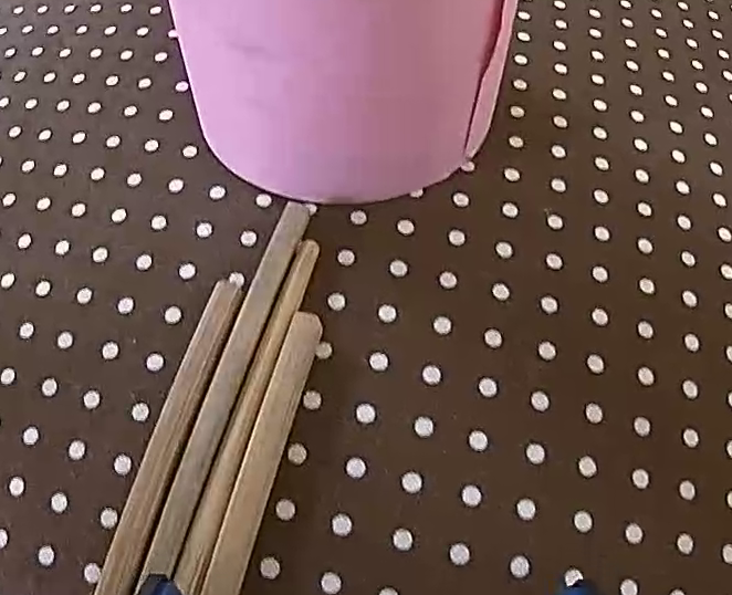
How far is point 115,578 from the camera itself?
120 mm

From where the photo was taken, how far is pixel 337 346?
0.147m

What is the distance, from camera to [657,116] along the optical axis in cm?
18.5

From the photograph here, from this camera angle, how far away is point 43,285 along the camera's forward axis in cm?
15.7

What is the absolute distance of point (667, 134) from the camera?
0.597 ft

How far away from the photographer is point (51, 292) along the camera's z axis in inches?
6.14

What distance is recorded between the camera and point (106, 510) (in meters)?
0.131
